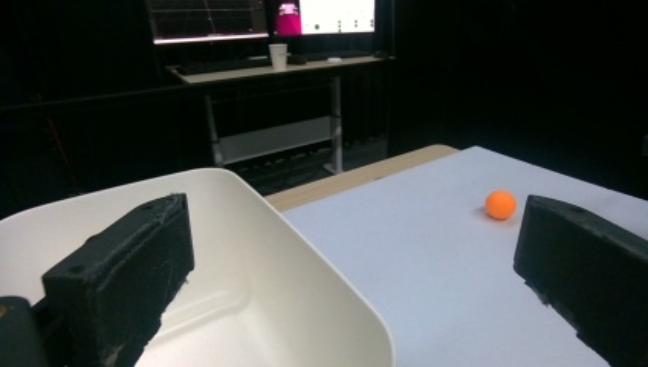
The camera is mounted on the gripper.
Query: Say someone nudges the far-off ball straight toward the middle of the picture. Would it slide right or left?
Result: left
Query: Were the two exactly the same model, which would appear tinier in this gripper's view, the far-off ball or the cup?
Result: the cup
Query: If this image were projected onto a see-through screen, is the far-off ball on the left or right for viewers behind the screen?
Result: left
